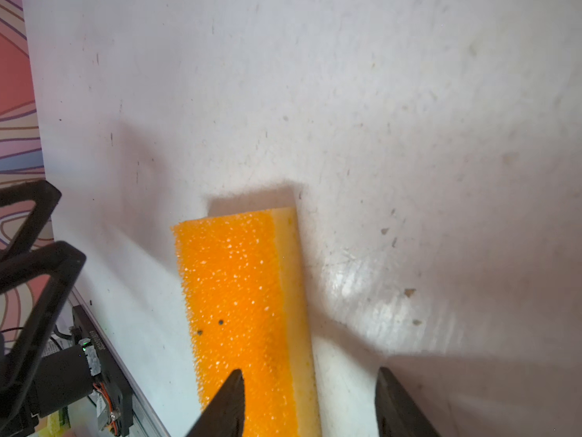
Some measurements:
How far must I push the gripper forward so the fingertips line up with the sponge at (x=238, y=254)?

3.3cm

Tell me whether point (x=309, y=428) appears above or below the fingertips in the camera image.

below

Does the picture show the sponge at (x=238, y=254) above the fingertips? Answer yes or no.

yes

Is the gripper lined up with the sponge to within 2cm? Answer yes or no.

no

